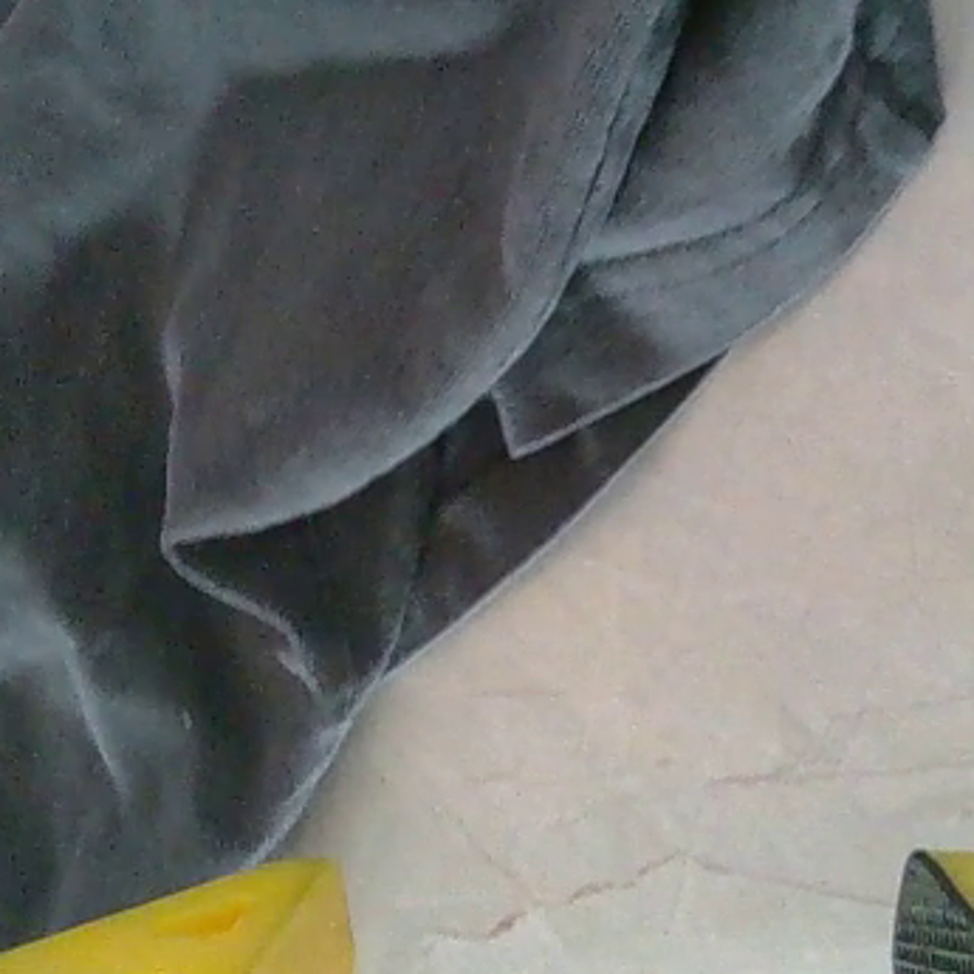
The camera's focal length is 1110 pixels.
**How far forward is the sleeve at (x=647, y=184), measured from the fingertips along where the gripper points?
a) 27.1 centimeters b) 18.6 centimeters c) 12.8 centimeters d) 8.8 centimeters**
d) 8.8 centimeters

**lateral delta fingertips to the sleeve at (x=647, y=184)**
0.4 centimeters right

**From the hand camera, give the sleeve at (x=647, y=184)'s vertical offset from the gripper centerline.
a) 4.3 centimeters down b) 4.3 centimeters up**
b) 4.3 centimeters up

